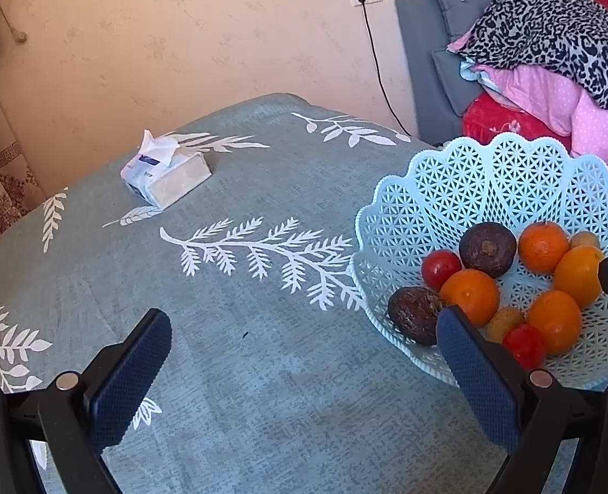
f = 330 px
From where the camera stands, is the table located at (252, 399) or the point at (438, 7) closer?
The table located at (252, 399).

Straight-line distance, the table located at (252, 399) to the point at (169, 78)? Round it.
46 inches.

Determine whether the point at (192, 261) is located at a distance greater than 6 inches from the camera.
Yes.

